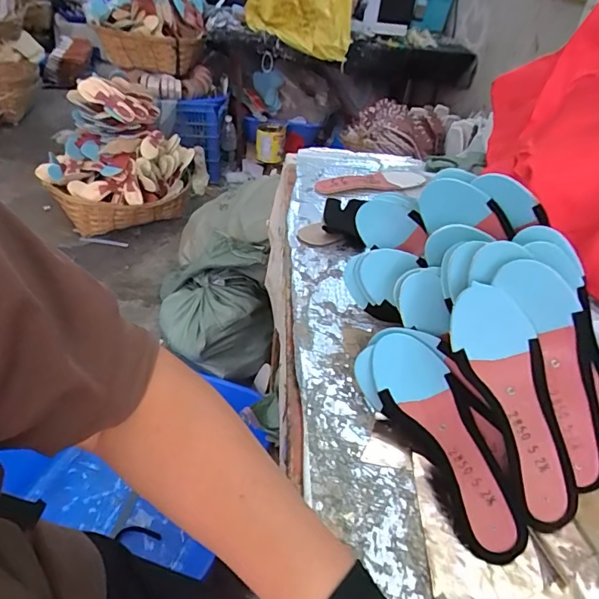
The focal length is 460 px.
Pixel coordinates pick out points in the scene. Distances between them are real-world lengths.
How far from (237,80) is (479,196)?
251.9 centimetres

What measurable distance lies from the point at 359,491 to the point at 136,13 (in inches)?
103.64

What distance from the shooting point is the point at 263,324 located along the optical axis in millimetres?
1177

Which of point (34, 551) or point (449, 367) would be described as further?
point (449, 367)

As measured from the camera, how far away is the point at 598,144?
26.58 inches

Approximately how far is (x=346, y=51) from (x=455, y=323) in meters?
2.031

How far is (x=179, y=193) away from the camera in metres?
2.081

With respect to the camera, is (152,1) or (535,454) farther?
(152,1)

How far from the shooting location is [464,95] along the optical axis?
1929mm

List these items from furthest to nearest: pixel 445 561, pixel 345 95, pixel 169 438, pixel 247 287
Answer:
pixel 345 95 > pixel 247 287 > pixel 445 561 > pixel 169 438

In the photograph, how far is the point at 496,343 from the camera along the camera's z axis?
419 millimetres

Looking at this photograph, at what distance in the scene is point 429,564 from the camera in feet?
1.153

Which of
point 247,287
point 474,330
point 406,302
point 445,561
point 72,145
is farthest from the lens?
point 72,145

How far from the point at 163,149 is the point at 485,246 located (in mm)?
1870

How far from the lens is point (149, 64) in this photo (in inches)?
93.33

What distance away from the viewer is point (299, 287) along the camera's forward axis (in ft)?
2.022

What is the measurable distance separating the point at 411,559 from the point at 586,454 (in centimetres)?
17.6

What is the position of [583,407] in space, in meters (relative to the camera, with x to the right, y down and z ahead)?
(0.240, 0.091, 0.387)

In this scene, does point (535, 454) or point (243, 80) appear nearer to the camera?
point (535, 454)

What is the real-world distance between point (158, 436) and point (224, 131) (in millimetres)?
2569

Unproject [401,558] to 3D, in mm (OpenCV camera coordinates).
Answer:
(79, 200, 353)

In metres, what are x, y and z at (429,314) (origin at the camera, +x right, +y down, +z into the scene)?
(0.135, 0.015, 0.475)

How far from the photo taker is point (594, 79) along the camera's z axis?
0.680m
